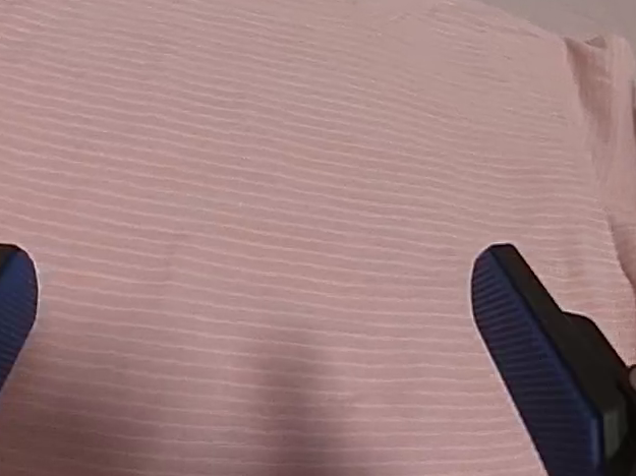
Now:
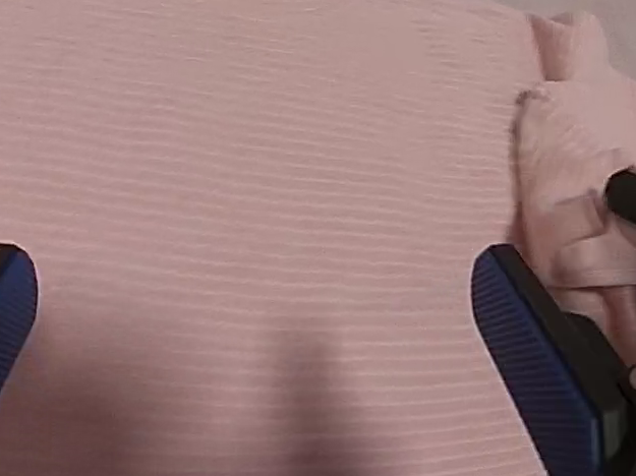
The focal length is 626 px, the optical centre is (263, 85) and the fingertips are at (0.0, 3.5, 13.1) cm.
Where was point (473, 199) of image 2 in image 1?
[513, 199]
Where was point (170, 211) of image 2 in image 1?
[255, 192]
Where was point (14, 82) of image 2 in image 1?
[113, 73]
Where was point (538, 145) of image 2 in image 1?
[572, 155]
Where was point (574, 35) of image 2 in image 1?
[607, 57]
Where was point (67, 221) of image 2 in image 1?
[165, 196]
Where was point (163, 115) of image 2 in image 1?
[246, 108]
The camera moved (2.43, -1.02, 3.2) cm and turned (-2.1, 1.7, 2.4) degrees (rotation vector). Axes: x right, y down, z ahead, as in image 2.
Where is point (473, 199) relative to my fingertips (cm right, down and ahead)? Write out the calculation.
In image 1: (513, 199)
Lens distortion: significant, but it mostly cancels in the depth
With the camera's turn undone = (513, 199) rotated by (2.1, -1.7, -2.4) degrees = (494, 164)
Parallax in y = 164 - 199 = -35 px
Pixels from centre = 164 - 85 = 79 px
Depth = (focal length * move down - pixels from centre * move ahead) / parallax = (626 * (-1.02) - 79 * 3.2) / (-35) = (-638.52 - 252.8) / (-35) = -891.32 / (-35) = 25.5 cm
Right of the camera ~ 9.0 cm
Down from the camera ~ 4.9 cm
From the fingertips = (right, down, depth) - fingertips = (9.0, 4.9, 25.5) - (0.0, 3.5, 13.1) = (9.0, 1.4, 12.4) cm
Would the fingertips close on that exact spot? no
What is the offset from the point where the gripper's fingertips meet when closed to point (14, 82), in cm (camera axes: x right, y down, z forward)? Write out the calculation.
In image 1: (113, 73)
Lens distortion: too large to triangulate
Estimated depth ~ 22.3 cm
Right of the camera ~ -9.4 cm
Down from the camera ~ -0.1 cm
From the fingertips = (right, down, depth) - fingertips = (-9.4, -0.1, 22.3) - (0.0, 3.5, 13.1) = (-9.4, -3.6, 9.2) cm
Would the fingertips close on that exact spot? no
